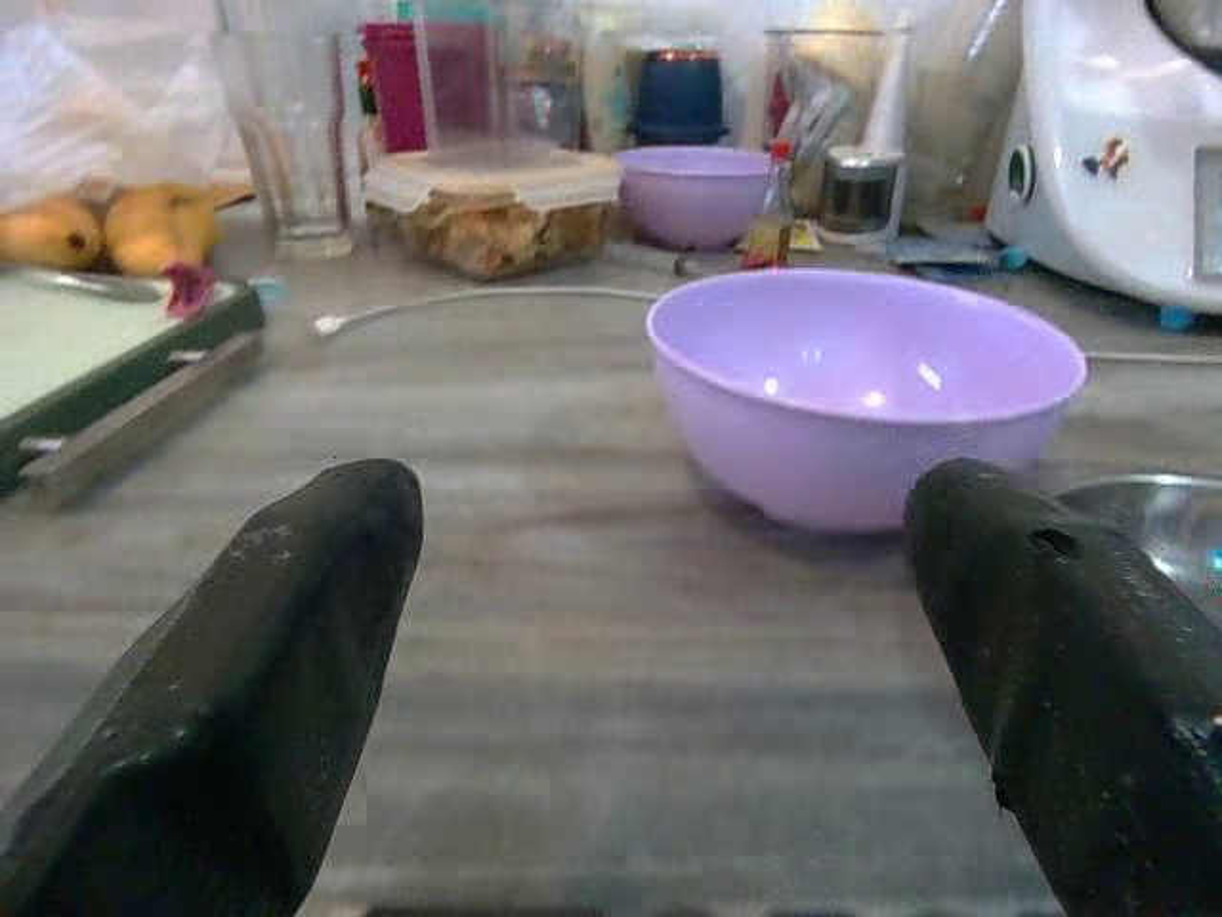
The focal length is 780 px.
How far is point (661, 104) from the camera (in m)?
0.67
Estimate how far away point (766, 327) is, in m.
0.31
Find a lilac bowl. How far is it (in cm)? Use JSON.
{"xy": [862, 392], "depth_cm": 30.4}
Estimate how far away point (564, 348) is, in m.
0.41
